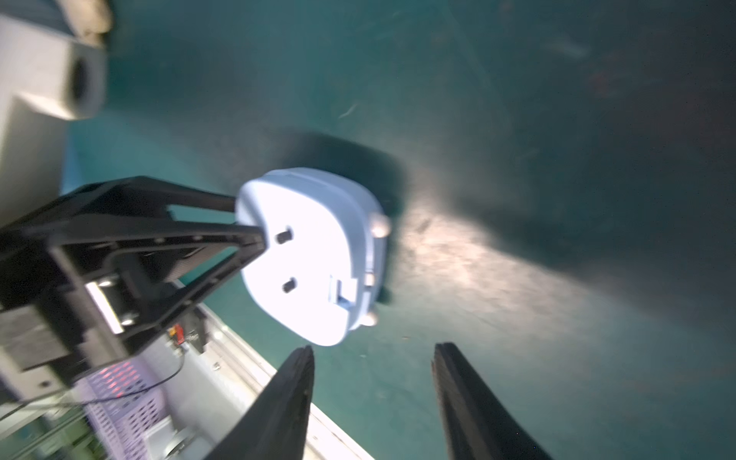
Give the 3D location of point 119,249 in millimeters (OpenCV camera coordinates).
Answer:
(-112, 14, 116)

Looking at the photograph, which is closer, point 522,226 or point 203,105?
point 522,226

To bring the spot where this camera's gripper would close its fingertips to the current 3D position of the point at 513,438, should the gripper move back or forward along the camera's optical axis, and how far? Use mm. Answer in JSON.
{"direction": "back", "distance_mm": 36}

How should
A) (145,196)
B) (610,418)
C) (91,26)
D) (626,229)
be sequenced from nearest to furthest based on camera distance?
(626,229)
(610,418)
(145,196)
(91,26)

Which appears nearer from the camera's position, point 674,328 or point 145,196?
point 674,328

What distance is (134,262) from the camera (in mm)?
124

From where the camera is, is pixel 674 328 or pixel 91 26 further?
pixel 91 26

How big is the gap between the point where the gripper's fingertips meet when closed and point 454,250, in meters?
0.069

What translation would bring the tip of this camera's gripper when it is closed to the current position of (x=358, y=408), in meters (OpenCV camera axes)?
(-0.013, 0.097, 0.118)

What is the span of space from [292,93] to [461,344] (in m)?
0.175

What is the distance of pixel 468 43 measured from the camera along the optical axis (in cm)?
11.1

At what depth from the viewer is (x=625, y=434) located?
12.0 centimetres

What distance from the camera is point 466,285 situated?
0.139m

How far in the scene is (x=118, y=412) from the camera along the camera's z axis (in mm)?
485

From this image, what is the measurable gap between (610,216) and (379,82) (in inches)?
4.56

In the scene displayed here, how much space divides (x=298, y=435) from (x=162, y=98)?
0.284 m

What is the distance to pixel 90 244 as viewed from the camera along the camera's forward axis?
0.112 metres

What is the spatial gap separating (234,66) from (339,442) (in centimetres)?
30.6

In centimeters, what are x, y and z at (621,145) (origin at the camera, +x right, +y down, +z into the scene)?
(9.4, -2.5, 9.6)

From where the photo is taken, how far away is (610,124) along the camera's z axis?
3.77 inches

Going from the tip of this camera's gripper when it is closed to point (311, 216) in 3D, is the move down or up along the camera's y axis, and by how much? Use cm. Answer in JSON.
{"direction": "up", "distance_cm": 5.1}

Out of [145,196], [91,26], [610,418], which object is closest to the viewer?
[610,418]

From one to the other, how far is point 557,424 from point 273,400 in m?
0.151

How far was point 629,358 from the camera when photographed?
112mm

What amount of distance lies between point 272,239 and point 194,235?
39mm

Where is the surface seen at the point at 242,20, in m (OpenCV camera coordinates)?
(-0.082, -0.119, 0.168)

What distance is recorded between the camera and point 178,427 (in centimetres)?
50.5
